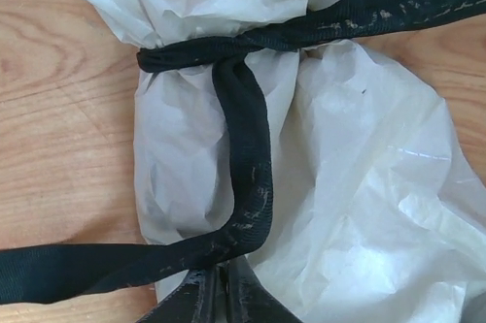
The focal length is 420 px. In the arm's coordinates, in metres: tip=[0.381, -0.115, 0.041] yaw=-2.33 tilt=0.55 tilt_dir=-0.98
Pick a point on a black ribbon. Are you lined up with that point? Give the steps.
Black ribbon: at (45, 274)
Spot straight below the gripper: (212, 226)
Error right in the picture ≈ -0.070 m
Error up in the picture ≈ -0.017 m
Picture right, in the arm's axes = (cos(yaw), sin(yaw)) = (cos(-2.33), sin(-2.33)) = (-0.688, -0.725)
Picture up, in the arm's axes = (-sin(yaw), cos(yaw)) = (0.725, -0.688)
Move = error right × picture right + error up × picture up = -0.070 × (-0.688, -0.725) + (-0.017) × (0.725, -0.688) = (0.036, 0.062) m
New position = tip + move = (0.381, -0.115) + (0.036, 0.062) = (0.417, -0.053) m
Distance to move = √(0.036² + 0.062²) = 0.072 m
Lined up (within 0.02 m)? 0.072 ≥ 0.02, so no
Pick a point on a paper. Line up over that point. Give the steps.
Paper: at (395, 259)
Spot straight below the gripper: (212, 226)
Error right in the picture ≈ 0.062 m
Error up in the picture ≈ 0.001 m
Picture right, in the arm's axes = (cos(yaw), sin(yaw)) = (cos(-2.33), sin(-2.33)) = (-0.688, -0.725)
Picture up, in the arm's axes = (-sin(yaw), cos(yaw)) = (0.725, -0.688)
Move = error right × picture right + error up × picture up = 0.062 × (-0.688, -0.725) + 0.001 × (0.725, -0.688) = (-0.042, -0.046) m
New position = tip + move = (0.381, -0.115) + (-0.042, -0.046) = (0.339, -0.161) m
Distance to move = √((-0.042)² + (-0.046)²) = 0.062 m
Lined up before the move (within 0.02 m)? 0.062 ≥ 0.02, so no
